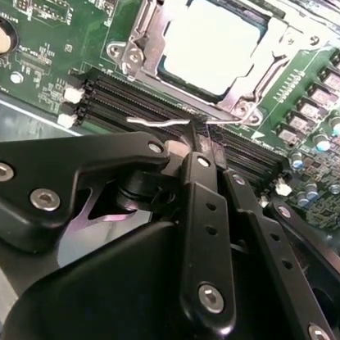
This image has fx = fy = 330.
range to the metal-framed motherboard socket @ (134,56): 181 millimeters
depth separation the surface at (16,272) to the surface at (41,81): 140 millimeters
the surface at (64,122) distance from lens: 203 millimeters
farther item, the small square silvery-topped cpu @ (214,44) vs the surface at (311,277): The small square silvery-topped cpu @ (214,44)
